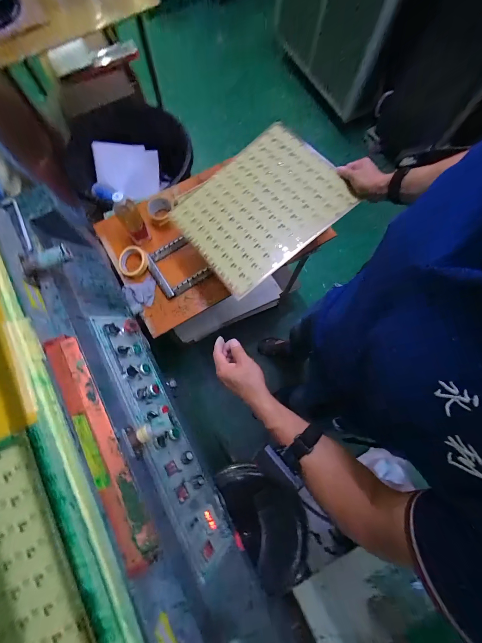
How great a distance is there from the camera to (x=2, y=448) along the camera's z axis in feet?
1.239

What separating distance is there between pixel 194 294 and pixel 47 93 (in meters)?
1.945

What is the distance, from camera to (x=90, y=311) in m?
0.602

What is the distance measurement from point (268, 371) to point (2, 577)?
3.662 ft

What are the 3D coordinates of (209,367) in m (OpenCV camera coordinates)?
(-0.190, 0.281, 1.461)

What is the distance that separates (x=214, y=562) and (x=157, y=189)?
5.232 ft

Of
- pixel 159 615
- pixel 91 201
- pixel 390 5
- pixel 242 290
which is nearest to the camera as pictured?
pixel 159 615

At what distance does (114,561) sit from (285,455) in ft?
0.983

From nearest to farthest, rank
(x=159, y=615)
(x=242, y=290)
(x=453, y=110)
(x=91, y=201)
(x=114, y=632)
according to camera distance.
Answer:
(x=114, y=632) → (x=159, y=615) → (x=242, y=290) → (x=91, y=201) → (x=453, y=110)

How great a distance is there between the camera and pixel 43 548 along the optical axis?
0.342 m

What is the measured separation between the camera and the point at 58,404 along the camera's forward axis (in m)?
0.403

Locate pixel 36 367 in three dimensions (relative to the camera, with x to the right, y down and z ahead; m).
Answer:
(-0.348, 0.080, 0.412)

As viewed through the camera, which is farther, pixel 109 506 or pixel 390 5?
pixel 390 5

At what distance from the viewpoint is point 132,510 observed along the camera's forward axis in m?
0.371

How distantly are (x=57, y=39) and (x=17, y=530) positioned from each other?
4.733ft

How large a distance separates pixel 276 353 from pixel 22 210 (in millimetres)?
1150

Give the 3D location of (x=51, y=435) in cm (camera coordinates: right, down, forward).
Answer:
(-30.8, 18.5, 38.7)

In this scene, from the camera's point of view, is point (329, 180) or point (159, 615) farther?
point (329, 180)

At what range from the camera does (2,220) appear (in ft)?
1.741

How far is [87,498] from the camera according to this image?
1.199 ft

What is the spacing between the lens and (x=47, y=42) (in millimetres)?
911

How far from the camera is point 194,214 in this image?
2.277 feet

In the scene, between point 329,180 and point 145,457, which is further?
point 329,180
